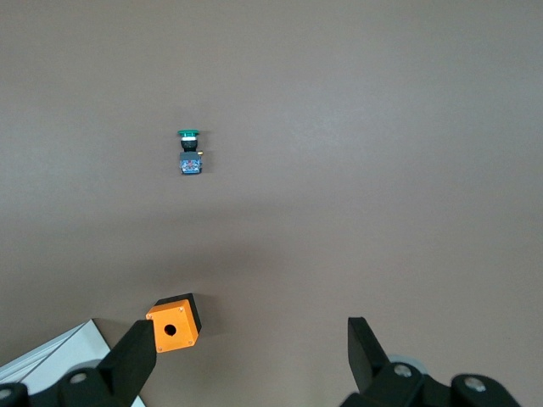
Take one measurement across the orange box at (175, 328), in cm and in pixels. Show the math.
True size ≈ 9.4 cm
Edges: (167, 298), (181, 347)
Size in the image = √((181 − 167)² + (347 − 298)²) = 51 px
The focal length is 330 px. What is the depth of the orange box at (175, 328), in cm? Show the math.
Distance = focal length × true size / size in the image = 330 × 9.4 / 51 = 60.8 cm
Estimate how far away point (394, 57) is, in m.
0.584
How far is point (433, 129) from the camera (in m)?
0.600
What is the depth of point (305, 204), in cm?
62.1
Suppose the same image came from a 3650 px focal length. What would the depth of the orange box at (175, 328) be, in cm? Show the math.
Distance = focal length × true size / size in the image = 3650 × 9.4 / 51 = 672.7 cm
